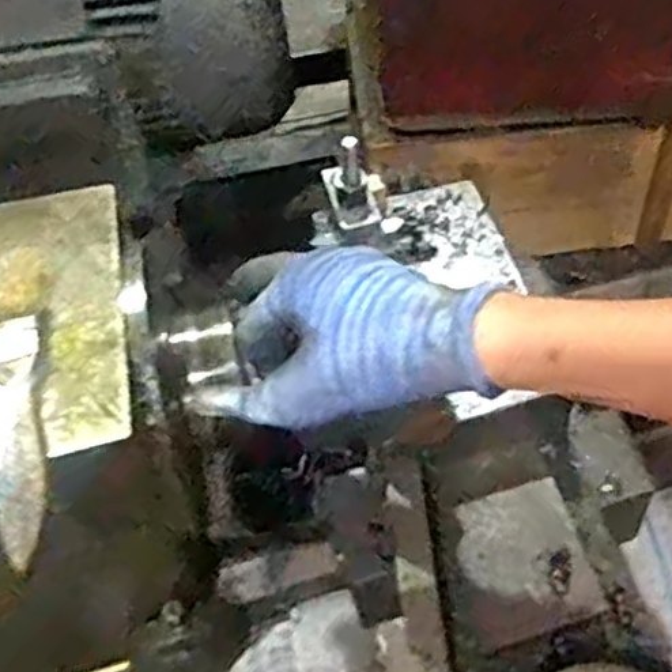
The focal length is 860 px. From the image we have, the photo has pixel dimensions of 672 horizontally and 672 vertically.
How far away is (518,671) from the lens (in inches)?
17.54

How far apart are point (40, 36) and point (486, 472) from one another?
438 millimetres

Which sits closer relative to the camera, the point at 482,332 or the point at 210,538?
the point at 482,332

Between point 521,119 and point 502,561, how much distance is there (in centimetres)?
35.2

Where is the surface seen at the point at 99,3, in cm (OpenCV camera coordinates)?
(-17.2, -24.5, 63.4)

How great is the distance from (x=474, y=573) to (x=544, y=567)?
0.037 meters

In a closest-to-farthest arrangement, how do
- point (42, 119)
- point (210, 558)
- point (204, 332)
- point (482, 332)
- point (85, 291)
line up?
1. point (482, 332)
2. point (85, 291)
3. point (204, 332)
4. point (210, 558)
5. point (42, 119)

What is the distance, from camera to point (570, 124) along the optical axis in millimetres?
668

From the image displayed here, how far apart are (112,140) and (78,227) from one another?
0.217 metres

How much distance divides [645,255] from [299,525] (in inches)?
17.23

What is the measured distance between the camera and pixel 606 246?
2.519 ft

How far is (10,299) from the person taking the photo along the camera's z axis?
40.3 cm

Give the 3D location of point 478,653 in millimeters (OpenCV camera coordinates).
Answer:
(72, 154, 450)

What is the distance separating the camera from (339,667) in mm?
578

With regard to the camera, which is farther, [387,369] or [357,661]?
[357,661]

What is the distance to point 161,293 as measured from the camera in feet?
2.226

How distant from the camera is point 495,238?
55.5cm

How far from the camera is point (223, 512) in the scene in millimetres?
556

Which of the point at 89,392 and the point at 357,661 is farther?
the point at 357,661

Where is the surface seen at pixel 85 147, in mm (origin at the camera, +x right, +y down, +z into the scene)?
(-176, -136, 632)

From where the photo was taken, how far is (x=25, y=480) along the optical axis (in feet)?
1.159

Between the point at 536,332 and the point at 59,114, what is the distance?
403 millimetres

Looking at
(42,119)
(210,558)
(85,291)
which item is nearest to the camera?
(85,291)
